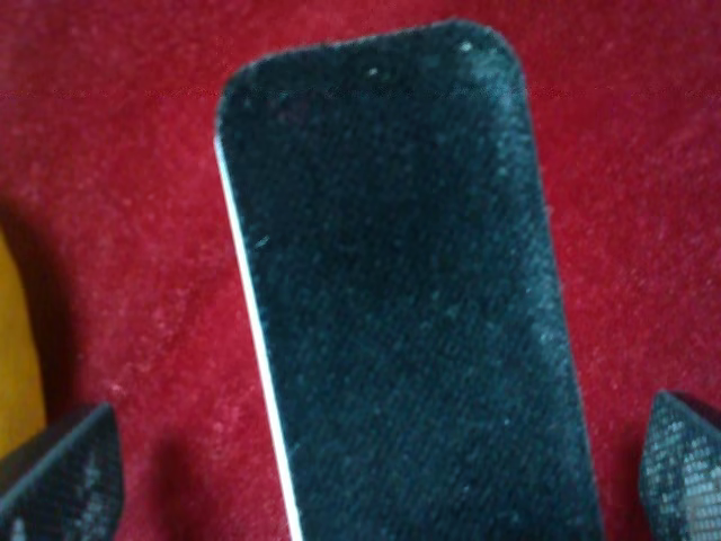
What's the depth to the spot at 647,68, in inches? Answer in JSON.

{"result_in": 5.9}

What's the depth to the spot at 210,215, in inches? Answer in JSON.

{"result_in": 5.8}

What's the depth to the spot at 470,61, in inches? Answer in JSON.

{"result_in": 4.7}

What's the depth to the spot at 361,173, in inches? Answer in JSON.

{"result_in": 4.7}

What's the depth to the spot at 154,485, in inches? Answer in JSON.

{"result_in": 6.0}

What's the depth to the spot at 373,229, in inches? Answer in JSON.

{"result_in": 4.7}

